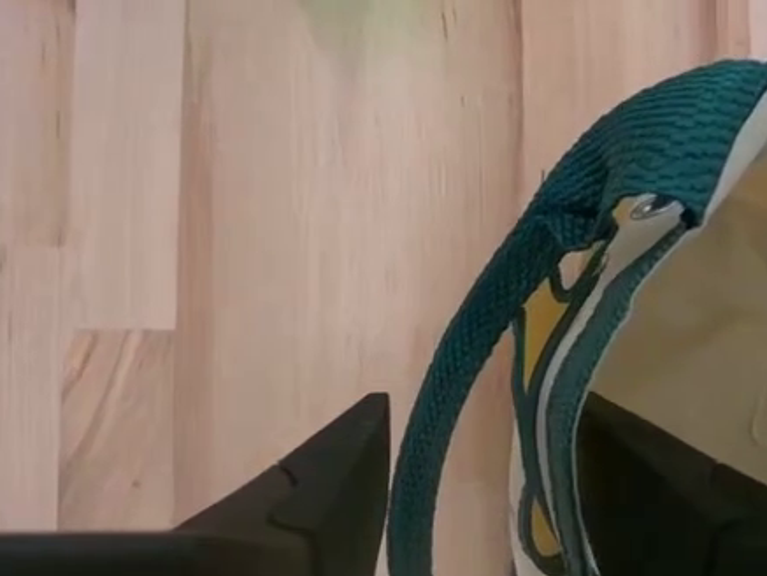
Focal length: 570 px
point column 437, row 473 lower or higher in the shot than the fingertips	Lower.
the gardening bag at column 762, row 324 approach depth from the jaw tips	10.4cm.
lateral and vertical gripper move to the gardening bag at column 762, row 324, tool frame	Right by 11.5cm / down by 2.2cm.
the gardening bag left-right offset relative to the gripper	Right by 11.5cm.
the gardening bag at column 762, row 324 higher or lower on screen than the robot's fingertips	Higher.
